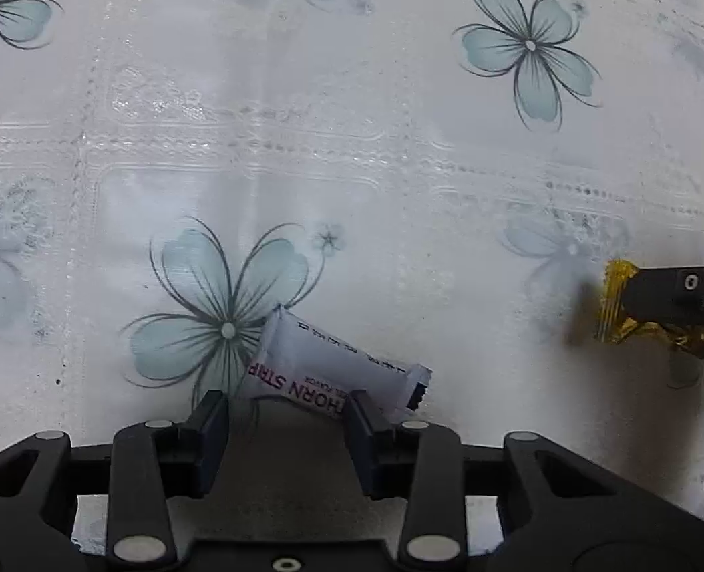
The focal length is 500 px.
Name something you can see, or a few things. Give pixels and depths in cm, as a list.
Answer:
- white snack packet [330,375]: 17.8 cm
- tablecloth [284,131]: 17.9 cm

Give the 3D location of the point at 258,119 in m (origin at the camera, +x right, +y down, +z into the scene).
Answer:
(-0.034, -0.063, 0.177)

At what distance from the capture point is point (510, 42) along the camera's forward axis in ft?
0.664

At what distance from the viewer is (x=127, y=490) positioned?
0.072 meters

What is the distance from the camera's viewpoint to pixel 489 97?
198 mm

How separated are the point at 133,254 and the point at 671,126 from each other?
273 millimetres

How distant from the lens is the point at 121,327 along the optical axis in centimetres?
16.6

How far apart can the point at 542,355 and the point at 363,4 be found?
16.6 cm

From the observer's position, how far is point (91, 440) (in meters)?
0.162

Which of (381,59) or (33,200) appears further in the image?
(381,59)

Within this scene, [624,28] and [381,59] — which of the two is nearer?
[381,59]

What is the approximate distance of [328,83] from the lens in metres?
0.184

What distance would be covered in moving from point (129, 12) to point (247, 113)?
0.070 metres

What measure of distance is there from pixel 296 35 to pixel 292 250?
8.8cm

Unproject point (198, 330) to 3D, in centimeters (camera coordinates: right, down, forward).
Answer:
(-5.5, 1.6, 17.2)

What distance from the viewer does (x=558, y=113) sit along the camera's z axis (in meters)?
0.206

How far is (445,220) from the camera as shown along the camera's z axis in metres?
0.193

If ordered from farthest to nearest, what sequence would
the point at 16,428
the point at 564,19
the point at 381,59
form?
the point at 564,19 > the point at 381,59 > the point at 16,428
